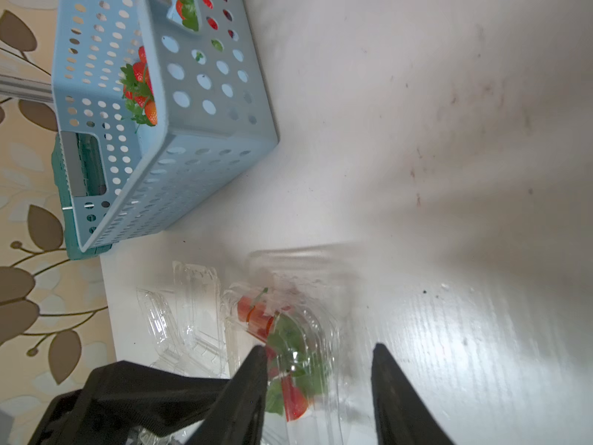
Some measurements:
Estimate the camera's range to the point at (538, 230). Use cm. Reply in plain English. The point at (538, 230) has a depth from the camera of 9.3 cm.
farther from camera: the point at (456, 388) or the point at (256, 213)? Reply in plain English. Looking at the point at (456, 388) and the point at (256, 213), the one further back is the point at (256, 213).
Find the depth of the point at (193, 190). Use cm. Reply in plain English. The z-distance from the camera to the point at (193, 190) is 21.5 cm.
How distant is the point at (538, 230) from the point at (256, 213)? Use cm. Reply in plain English. The 3D distance between the point at (256, 213) and the point at (538, 230) comes to 16.7 cm.
How far into the scene is the point at (14, 432), counting from the camera? Use cm. Reply in plain English. In this image, the depth of the point at (14, 432) is roughly 59.3 cm.
Tell me how far into the scene the point at (481, 33) sits, measured from the camera. Use cm. Reply in plain English. Looking through the camera, the point at (481, 33) is about 9.8 cm away.
How far away does the point at (344, 341) sit from the point where this was shot? Use cm. Reply in plain English. The point at (344, 341) has a depth from the camera of 16.0 cm.
